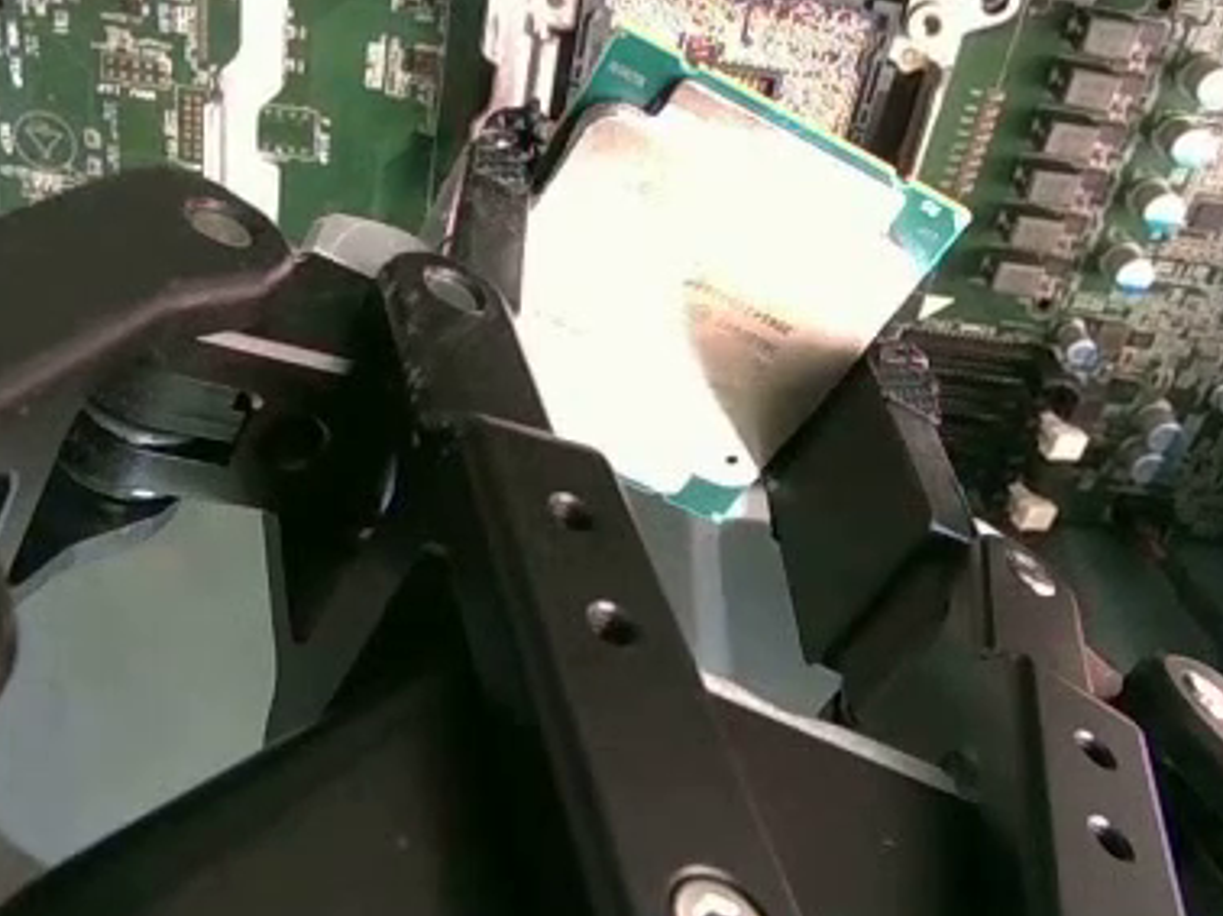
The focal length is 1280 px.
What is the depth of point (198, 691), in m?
0.227
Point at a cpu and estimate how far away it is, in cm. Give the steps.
Location: (742, 273)
Opposite edges: (530, 198), (845, 370)
Size in the image = √((845 - 530)² + (370 - 198)²) = 359 px
Real size ≈ 4.2 cm
Depth = focal length × real size / size in the image = 1280 × 4.2 / 359 = 15.0 cm
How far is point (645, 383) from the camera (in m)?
0.149
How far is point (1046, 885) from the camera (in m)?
0.078
